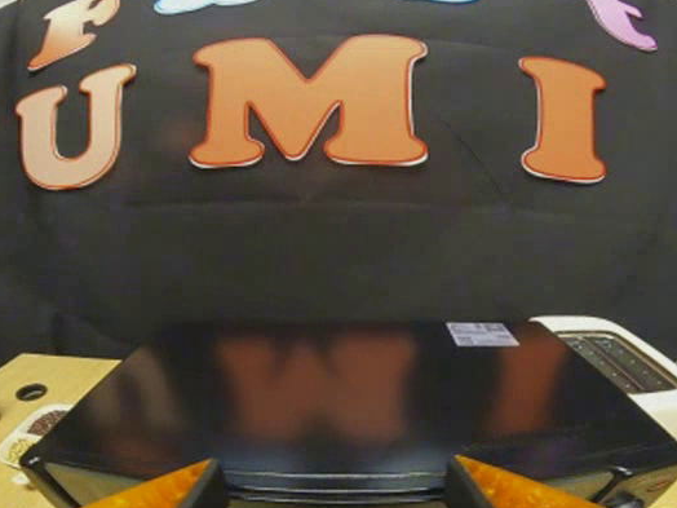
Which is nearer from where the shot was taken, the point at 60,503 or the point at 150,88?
the point at 60,503

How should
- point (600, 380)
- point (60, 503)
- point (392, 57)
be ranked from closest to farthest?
point (60, 503) → point (600, 380) → point (392, 57)

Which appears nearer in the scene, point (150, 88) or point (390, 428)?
point (390, 428)

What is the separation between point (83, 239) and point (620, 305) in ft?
4.093

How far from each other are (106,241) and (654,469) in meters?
1.036

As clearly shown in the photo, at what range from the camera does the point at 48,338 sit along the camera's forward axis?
3.115 ft

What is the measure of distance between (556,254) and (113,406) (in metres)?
0.820

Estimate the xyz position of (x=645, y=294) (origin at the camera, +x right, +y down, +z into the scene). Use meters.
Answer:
(0.685, 0.068, 0.764)

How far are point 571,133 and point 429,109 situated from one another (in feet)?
0.966

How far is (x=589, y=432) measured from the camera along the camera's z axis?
0.575 ft

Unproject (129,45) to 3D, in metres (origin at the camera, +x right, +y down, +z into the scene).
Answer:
(-0.469, -0.581, 0.782)

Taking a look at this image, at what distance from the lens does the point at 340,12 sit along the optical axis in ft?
2.422

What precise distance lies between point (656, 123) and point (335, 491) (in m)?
1.022

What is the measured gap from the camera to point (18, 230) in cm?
91.0

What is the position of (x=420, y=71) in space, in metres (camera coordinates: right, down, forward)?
(0.156, -0.417, 0.751)

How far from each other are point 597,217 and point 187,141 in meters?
0.859

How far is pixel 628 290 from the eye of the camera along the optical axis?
2.524 ft

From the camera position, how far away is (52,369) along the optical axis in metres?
0.686

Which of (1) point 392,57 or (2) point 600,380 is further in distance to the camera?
(1) point 392,57

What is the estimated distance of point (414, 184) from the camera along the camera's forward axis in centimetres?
79.7

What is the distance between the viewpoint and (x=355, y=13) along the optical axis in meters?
0.737

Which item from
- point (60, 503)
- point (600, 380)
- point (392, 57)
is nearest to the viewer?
point (60, 503)

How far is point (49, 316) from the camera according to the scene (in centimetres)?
94.1
